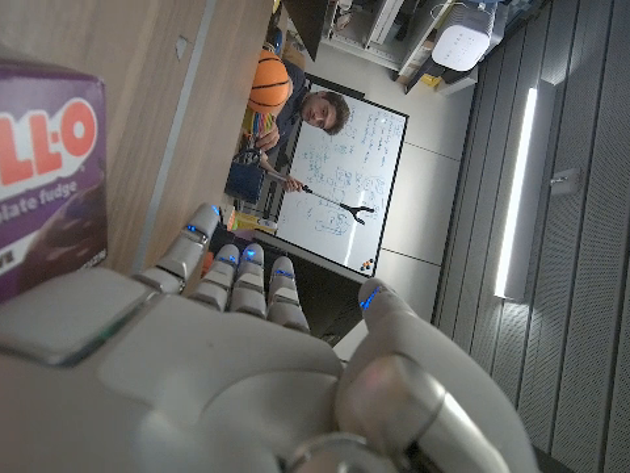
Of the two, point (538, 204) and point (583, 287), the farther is point (538, 204).
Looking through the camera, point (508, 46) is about 2.4 metres away.
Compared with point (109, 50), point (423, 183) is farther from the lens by 2.3 metres.
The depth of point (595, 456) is 1.2 metres.
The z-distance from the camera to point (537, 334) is 1.6 metres.
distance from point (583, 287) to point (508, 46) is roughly 1.9 metres
